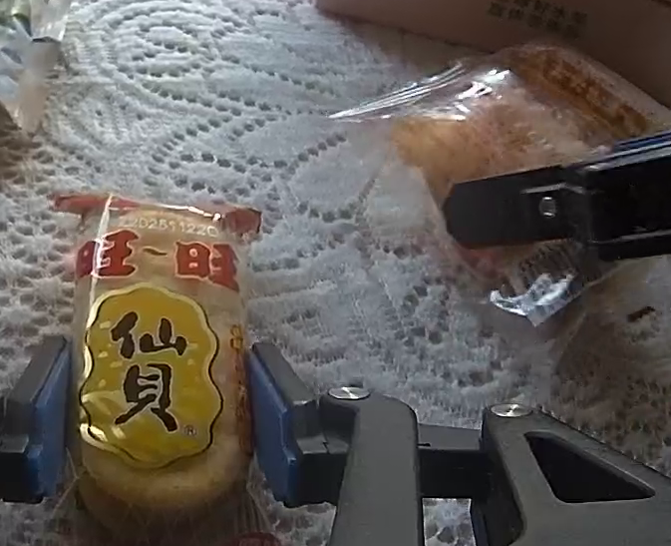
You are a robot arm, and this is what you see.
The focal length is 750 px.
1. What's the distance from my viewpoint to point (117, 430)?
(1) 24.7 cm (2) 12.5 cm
2
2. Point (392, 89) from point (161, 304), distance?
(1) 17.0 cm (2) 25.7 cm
1
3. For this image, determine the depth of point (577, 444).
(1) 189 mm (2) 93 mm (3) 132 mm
2
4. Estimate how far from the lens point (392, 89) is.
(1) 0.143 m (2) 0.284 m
2
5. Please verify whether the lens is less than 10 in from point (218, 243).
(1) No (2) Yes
2
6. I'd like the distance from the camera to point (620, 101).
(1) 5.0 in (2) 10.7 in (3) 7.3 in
2
